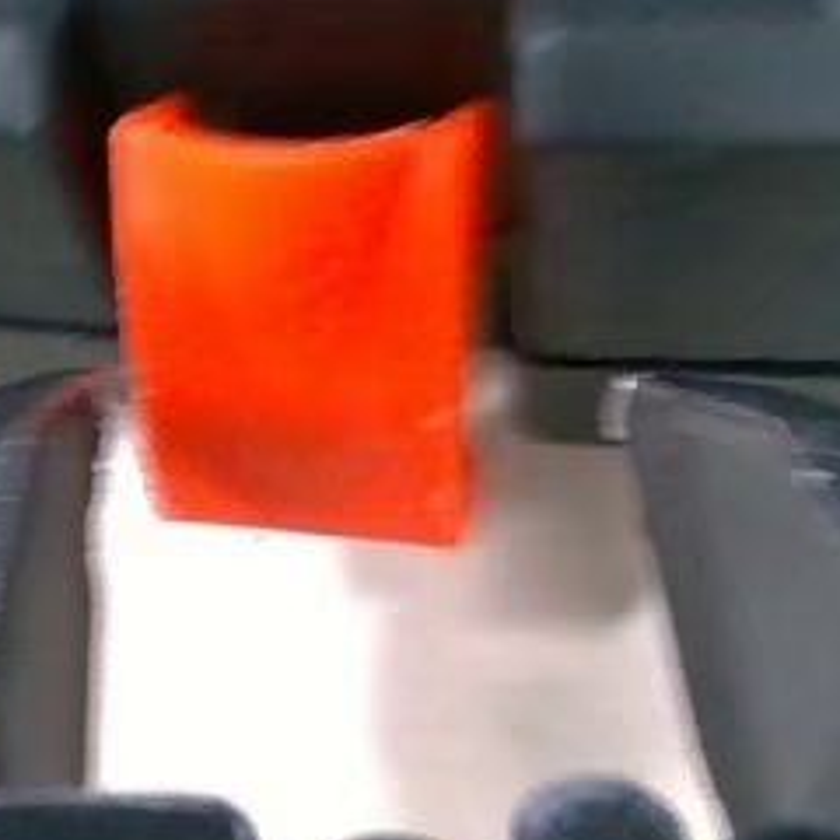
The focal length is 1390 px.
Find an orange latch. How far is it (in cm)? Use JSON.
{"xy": [299, 274], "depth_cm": 9.7}
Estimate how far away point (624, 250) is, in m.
0.099
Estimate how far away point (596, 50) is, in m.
0.091
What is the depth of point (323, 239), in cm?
9.5
